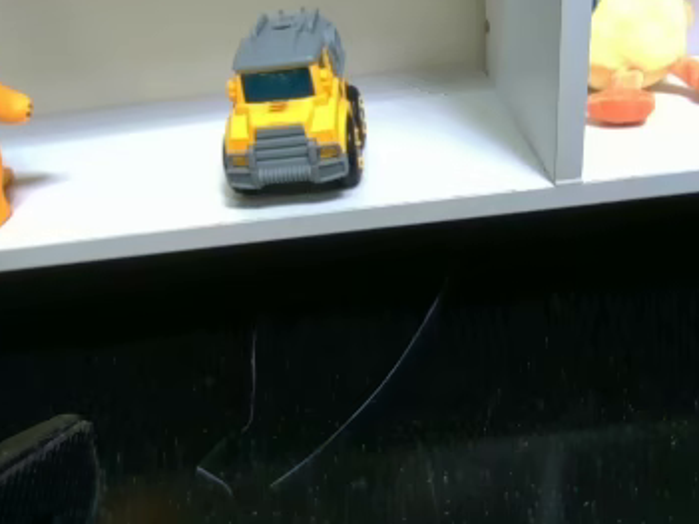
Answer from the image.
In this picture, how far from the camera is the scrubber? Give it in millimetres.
Not found
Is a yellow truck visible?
Yep
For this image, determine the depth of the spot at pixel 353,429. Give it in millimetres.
307
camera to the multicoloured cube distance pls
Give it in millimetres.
Not in this picture
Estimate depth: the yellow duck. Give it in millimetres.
331
